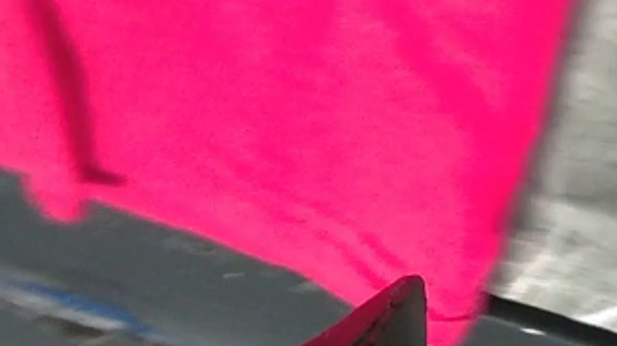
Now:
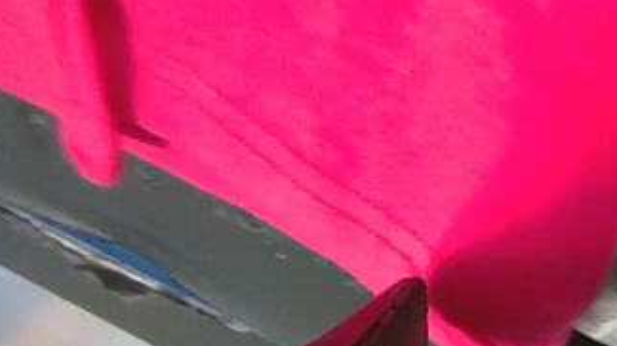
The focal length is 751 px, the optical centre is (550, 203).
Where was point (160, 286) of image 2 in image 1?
[117, 326]
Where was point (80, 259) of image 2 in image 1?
[35, 314]
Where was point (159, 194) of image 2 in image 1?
[112, 235]
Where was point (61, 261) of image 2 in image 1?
[16, 320]
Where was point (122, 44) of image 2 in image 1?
[79, 94]
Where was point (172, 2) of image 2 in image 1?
[122, 52]
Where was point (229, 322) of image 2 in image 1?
out of view
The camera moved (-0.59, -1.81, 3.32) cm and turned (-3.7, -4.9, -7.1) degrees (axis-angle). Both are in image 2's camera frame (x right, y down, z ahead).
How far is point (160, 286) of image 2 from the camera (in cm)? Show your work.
Match in image 1: (117, 326)
Lens distortion: small
Corrected for the turn = (117, 326) rotated by (3.7, 4.9, 7.1) degrees = (193, 225)
Disparity in y = 225 - 286 = -61 px
Pixels from centre = 225 - 203 = 22 px
Depth = (focal length * move down - pixels from centre * move ahead) / disparity = (751 * (-1.81) - 22 * 3.32) / (-61) = (-1359.31 - 73.04) / (-61) = -1432.35 / (-61) = 23.5 cm
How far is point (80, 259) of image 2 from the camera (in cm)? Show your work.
Match in image 1: (35, 314)
Lens distortion: too large to triangulate
Estimated depth ~ 24.4 cm
